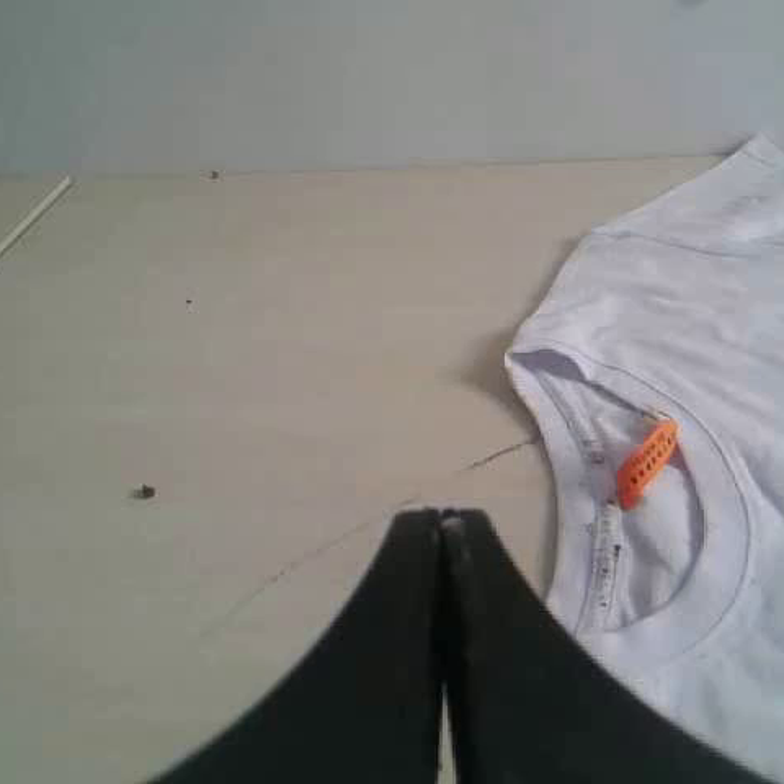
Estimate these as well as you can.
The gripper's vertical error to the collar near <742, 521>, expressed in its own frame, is 0.111 m down.
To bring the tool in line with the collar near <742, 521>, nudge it right.
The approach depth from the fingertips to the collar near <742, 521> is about 0.190 m.
